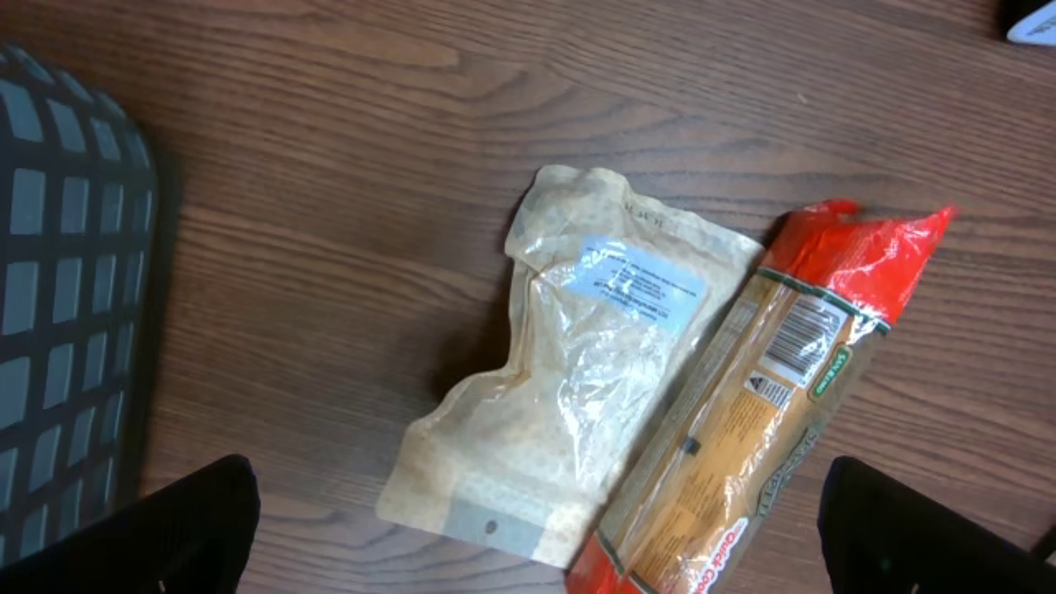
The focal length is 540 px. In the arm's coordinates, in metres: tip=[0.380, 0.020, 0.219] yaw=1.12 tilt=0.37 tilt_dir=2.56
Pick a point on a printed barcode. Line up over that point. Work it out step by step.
Printed barcode: at (797, 352)
Where the gripper would land: (510, 326)
Gap right in the picture ≈ 0.145 m
Gap up in the picture ≈ -0.009 m
Picture right, in the arm's axes = (cos(yaw), sin(yaw)) = (cos(1.12), sin(1.12)) = (0.436, 0.900)
Picture up, in the arm's axes = (-sin(yaw), cos(yaw)) = (-0.900, 0.436)
Move = gap right × picture right + gap up × picture up = 0.145 × (0.436, 0.900) + (-0.009) × (-0.900, 0.436) = (0.071, 0.127) m
Target = tip + move = (0.380, 0.020) + (0.071, 0.127) = (0.451, 0.147) m
Distance to move = √(0.071² + 0.127²) = 0.145 m
Lined up before the move (within 0.02 m)? 0.145 ≥ 0.02, so no
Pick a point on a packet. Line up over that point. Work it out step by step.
Packet: at (629, 269)
Where the gripper would land: (510, 326)
Gap right in the picture ≈ 0.063 m
Gap up in the picture ≈ 0.033 m
Picture right, in the arm's axes = (cos(yaw), sin(yaw)) = (cos(1.12), sin(1.12)) = (0.436, 0.900)
Picture up, in the arm's axes = (-sin(yaw), cos(yaw)) = (-0.900, 0.436)
Move = gap right × picture right + gap up × picture up = 0.063 × (0.436, 0.900) + 0.033 × (-0.900, 0.436) = (-0.002, 0.071) m
Target = tip + move = (0.380, 0.020) + (-0.002, 0.071) = (0.378, 0.091) m
Distance to move = √((-0.002)² + 0.071²) = 0.071 m
Lined up before the move (within 0.02 m)? 0.071 ≥ 0.02, so no
